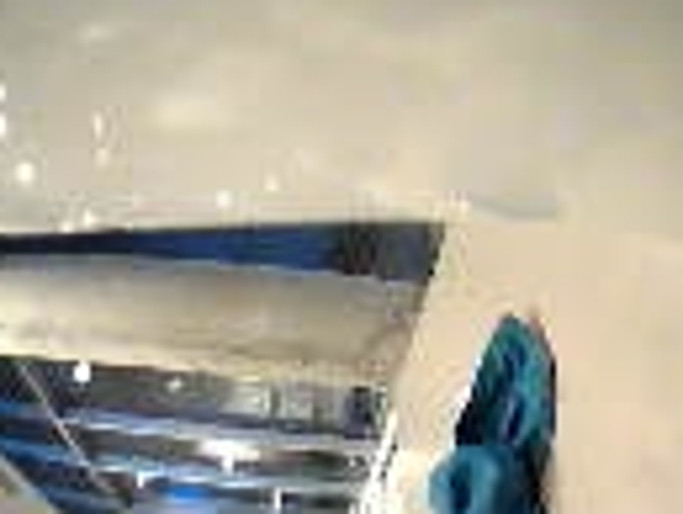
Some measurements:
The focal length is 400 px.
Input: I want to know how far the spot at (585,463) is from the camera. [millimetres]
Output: 275
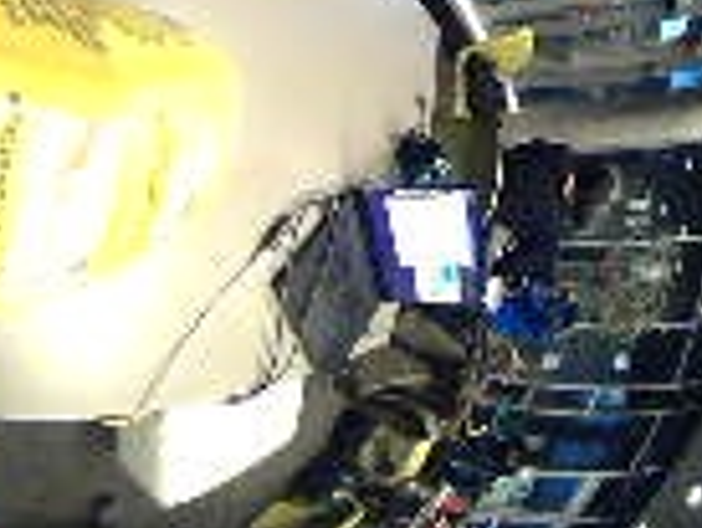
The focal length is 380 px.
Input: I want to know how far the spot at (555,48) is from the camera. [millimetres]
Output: 3441
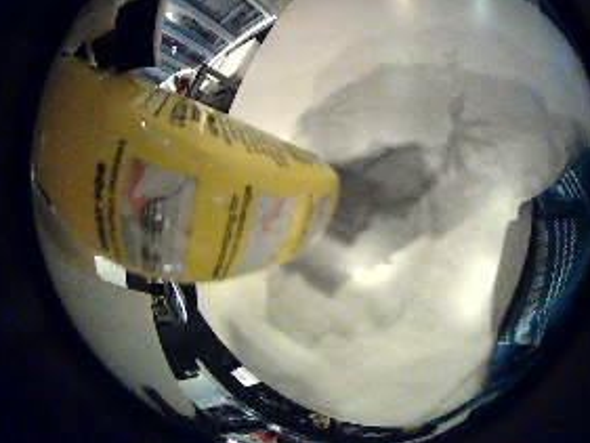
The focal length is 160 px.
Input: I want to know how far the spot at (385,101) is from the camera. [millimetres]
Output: 93
